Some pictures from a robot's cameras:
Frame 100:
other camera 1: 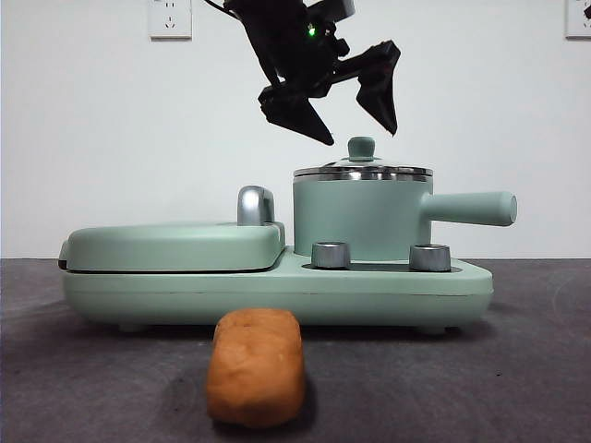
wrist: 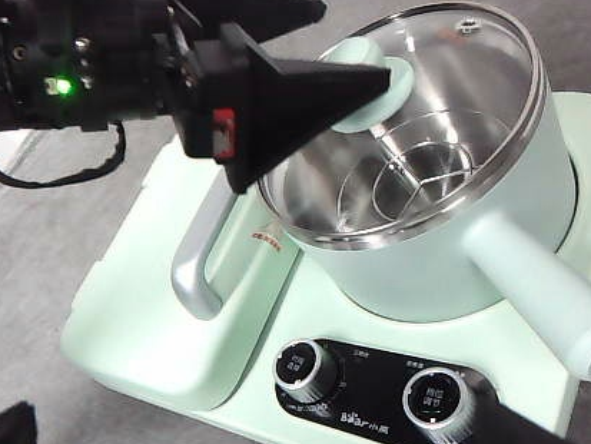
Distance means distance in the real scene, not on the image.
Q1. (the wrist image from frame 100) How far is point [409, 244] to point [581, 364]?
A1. 9.0 cm.

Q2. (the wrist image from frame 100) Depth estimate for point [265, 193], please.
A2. 35.5 cm.

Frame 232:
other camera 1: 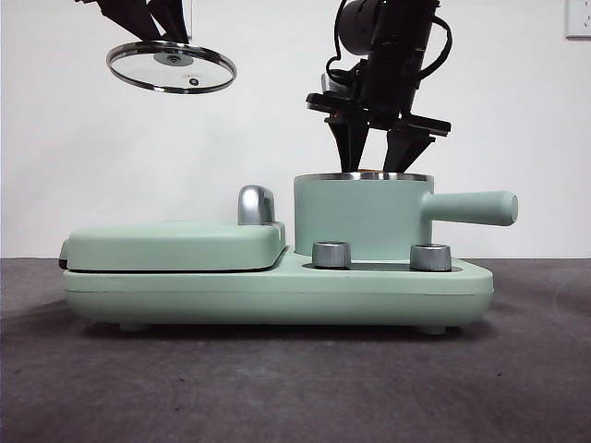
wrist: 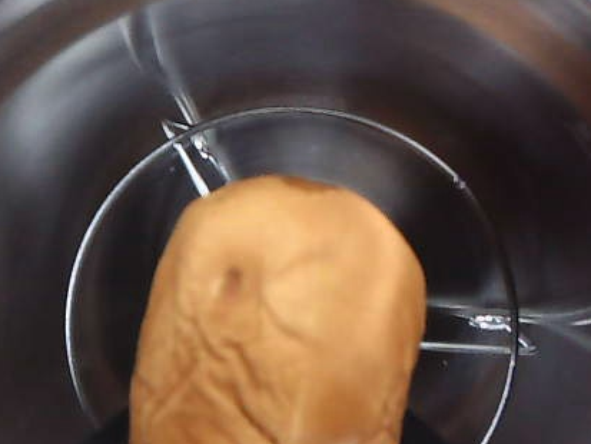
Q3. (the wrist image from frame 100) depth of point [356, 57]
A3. 30.9 cm.

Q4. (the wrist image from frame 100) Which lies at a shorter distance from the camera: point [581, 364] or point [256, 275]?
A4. Point [581, 364].

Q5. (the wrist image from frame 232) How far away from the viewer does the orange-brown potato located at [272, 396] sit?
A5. 8.8 cm.

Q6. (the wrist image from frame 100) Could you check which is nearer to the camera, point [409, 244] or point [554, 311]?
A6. Point [554, 311].

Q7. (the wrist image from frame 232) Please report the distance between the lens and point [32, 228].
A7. 12.6 cm.

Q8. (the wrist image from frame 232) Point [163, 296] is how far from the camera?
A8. 9.6 cm.

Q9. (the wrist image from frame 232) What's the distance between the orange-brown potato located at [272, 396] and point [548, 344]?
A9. 7.0 cm.

